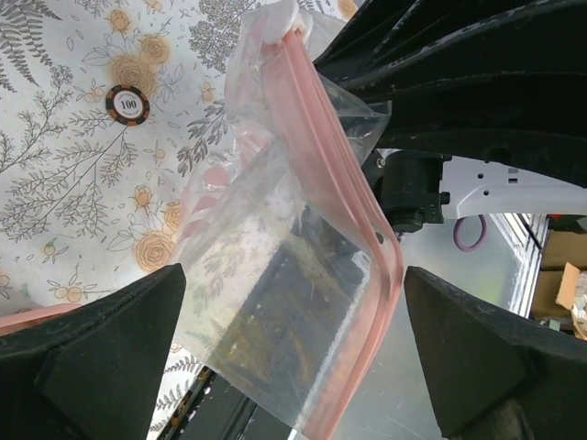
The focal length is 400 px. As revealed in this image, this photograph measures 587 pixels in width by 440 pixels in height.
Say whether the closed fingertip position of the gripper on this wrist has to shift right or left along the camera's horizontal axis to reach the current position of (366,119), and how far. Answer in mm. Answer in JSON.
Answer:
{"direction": "right", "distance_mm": 27}

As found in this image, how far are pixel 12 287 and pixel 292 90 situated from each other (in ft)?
0.991

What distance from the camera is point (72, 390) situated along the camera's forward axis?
0.253ft

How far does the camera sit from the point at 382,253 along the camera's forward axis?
13.1cm

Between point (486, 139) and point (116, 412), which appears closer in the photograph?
point (116, 412)

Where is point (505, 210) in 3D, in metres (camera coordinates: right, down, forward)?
(0.217, -0.010, 0.398)

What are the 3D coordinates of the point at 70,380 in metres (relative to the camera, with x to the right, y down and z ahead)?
(-0.043, 0.031, 0.076)

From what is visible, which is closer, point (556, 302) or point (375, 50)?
point (375, 50)

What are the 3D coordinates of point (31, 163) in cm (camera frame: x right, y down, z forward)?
(-21.6, -4.6, 32.5)

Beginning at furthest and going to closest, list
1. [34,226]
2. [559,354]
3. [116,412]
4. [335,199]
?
[34,226], [335,199], [116,412], [559,354]

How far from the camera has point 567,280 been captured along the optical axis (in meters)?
2.575

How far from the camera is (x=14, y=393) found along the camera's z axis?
6.1cm

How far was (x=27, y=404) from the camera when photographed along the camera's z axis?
0.064m

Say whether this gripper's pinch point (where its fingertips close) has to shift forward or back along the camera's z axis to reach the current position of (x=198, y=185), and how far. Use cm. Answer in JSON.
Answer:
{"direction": "forward", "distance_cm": 25.3}

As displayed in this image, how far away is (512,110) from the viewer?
0.126 m

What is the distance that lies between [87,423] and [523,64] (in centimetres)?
14.1

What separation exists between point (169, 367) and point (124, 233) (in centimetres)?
13.3

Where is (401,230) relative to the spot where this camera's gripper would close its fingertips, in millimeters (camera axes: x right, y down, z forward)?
(123, -8, 298)

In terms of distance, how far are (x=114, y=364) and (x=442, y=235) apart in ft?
2.125

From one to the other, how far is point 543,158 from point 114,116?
35.6cm

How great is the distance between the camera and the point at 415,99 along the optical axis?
5.58 inches

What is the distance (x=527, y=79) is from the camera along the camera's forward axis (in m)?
0.126

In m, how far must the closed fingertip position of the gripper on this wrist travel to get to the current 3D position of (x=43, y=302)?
0.268

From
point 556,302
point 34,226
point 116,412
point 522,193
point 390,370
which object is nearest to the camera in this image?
point 116,412

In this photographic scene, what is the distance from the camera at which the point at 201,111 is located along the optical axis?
0.426 meters

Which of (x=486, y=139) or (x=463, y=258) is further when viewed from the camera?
(x=463, y=258)
